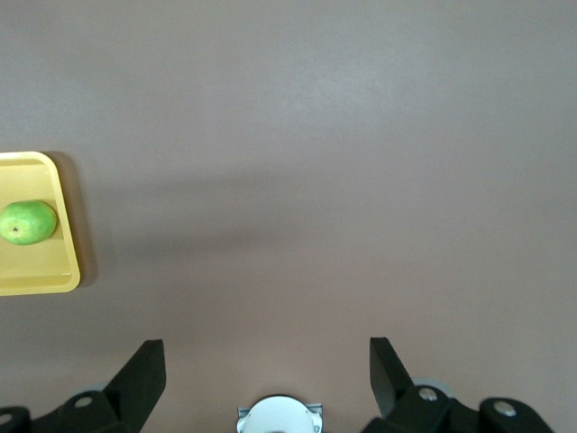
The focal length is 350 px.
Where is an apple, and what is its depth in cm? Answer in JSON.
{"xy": [28, 222], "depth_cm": 58.4}
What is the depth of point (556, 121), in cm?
61.3
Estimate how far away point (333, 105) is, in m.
0.603
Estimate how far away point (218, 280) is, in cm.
68.6
